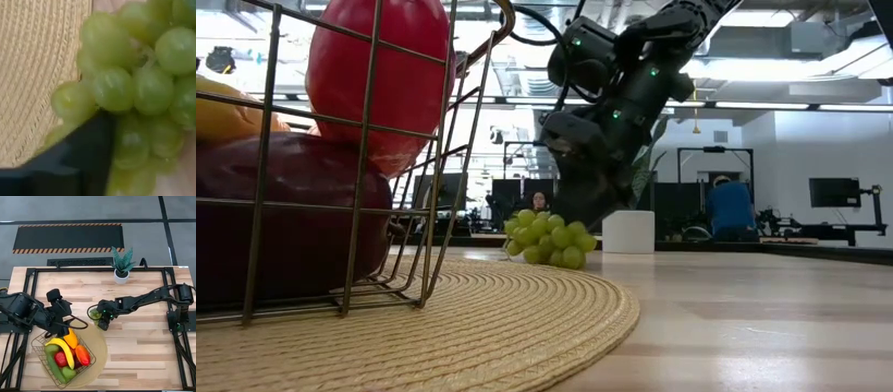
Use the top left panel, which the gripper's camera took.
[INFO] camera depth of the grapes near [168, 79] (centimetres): 10
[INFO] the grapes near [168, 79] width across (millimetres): 14
